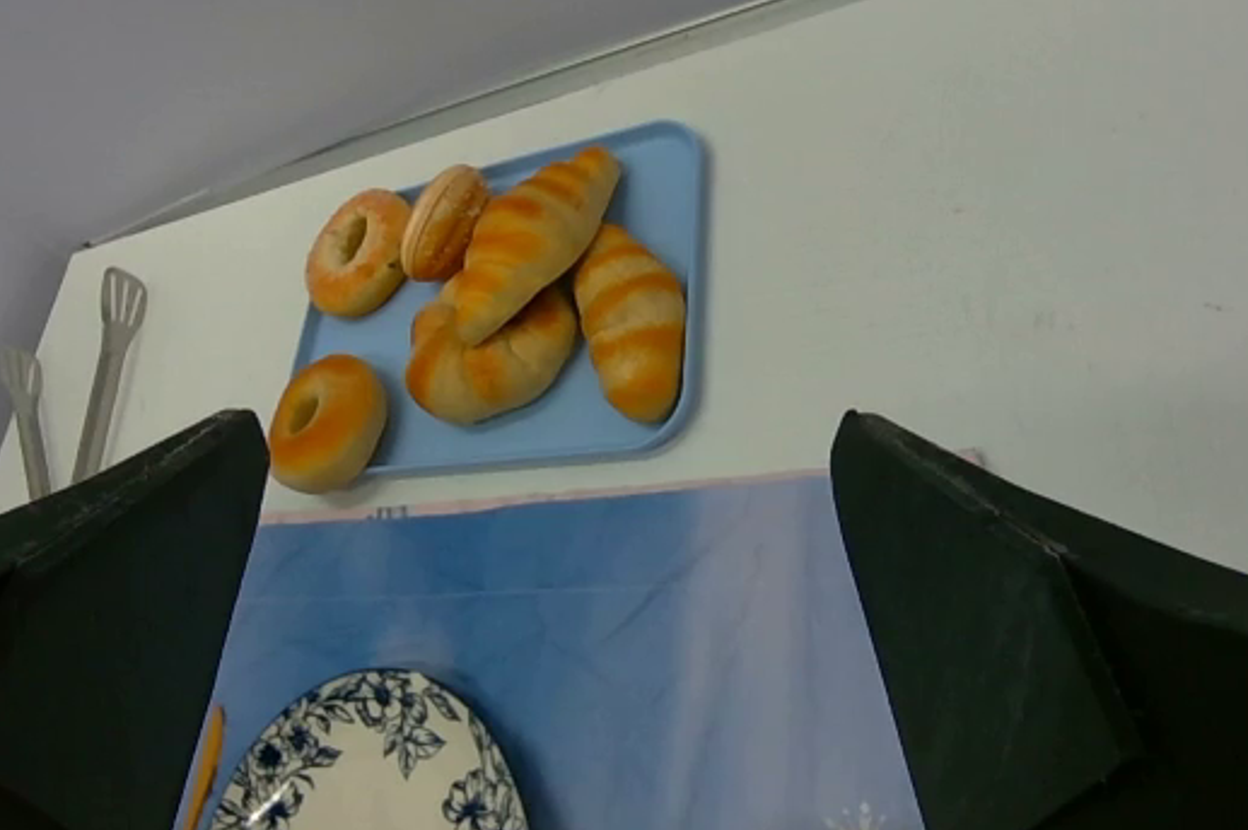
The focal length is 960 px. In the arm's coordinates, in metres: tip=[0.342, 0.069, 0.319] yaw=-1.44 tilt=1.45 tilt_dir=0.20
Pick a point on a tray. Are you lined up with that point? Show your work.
Tray: at (660, 199)
Where the gripper would land if lowered straight down: (948, 721)
Offset right in the picture ≈ -0.102 m
Offset up in the picture ≈ 0.306 m
Picture right, in the arm's axes = (cos(yaw), sin(yaw)) = (cos(-1.44), sin(-1.44)) = (0.130, -0.991)
Picture up, in the arm's axes = (-sin(yaw), cos(yaw)) = (0.991, 0.130)
Move = offset right · picture right + offset up · picture up = -0.102 · (0.130, -0.991) + 0.306 · (0.991, 0.130) = (0.290, 0.141) m
Goal = tip + move = (0.342, 0.069) + (0.290, 0.141) = (0.632, 0.210) m
Length of the move = √(0.290² + 0.141²) = 0.322 m
Lined up (within 0.02 m)? 0.322 ≥ 0.02, so no
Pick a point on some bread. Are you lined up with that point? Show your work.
Bread: at (537, 228)
Where the gripper would land if lowered straight down: (948, 721)
Offset right in the picture ≈ -0.150 m
Offset up in the picture ≈ 0.260 m
Picture right, in the arm's axes = (cos(yaw), sin(yaw)) = (cos(-1.44), sin(-1.44)) = (0.130, -0.991)
Picture up, in the arm's axes = (-sin(yaw), cos(yaw)) = (0.991, 0.130)
Move = offset right · picture right + offset up · picture up = -0.150 · (0.130, -0.991) + 0.260 · (0.991, 0.130) = (0.238, 0.182) m
Goal = tip + move = (0.342, 0.069) + (0.238, 0.182) = (0.580, 0.251) m
Length of the move = √(0.238² + 0.182²) = 0.300 m
Lined up (within 0.02 m)? 0.300 ≥ 0.02, so no
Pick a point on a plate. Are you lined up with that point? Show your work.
Plate: at (375, 782)
Where the gripper would land if lowered straight down: (948, 721)
Offset right in the picture ≈ -0.287 m
Offset up in the picture ≈ -0.007 m
Picture right, in the arm's axes = (cos(yaw), sin(yaw)) = (cos(-1.44), sin(-1.44)) = (0.130, -0.991)
Picture up, in the arm's axes = (-sin(yaw), cos(yaw)) = (0.991, 0.130)
Move = offset right · picture right + offset up · picture up = -0.287 · (0.130, -0.991) + (-0.007) · (0.991, 0.130) = (-0.044, 0.284) m
Goal = tip + move = (0.342, 0.069) + (-0.044, 0.284) = (0.298, 0.353) m
Length of the move = √((-0.044)² + 0.284²) = 0.287 m
Lined up (within 0.02 m)? 0.287 ≥ 0.02, so no
